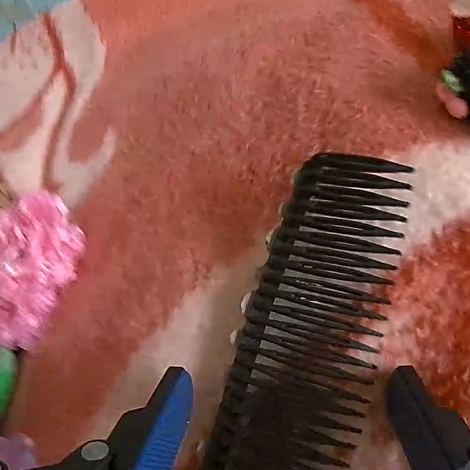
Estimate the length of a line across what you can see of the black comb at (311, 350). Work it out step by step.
Real span ≈ 4.6 cm
Edge pixels: (239, 329), (374, 369)
Span in pixels = √((374 - 239)² + (369 - 329)²) = 141 px
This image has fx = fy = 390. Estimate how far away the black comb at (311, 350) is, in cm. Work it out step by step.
Distance = focal length · real span / span in pixels = 390 · 4.6 / 141 = 12.7 cm
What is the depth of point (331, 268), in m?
0.131
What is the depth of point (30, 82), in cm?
32.8
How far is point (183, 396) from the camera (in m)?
0.109
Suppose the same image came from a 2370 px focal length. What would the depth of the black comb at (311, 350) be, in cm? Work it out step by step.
Distance = focal length · real span / span in pixels = 2370 · 4.6 / 141 = 77.3 cm
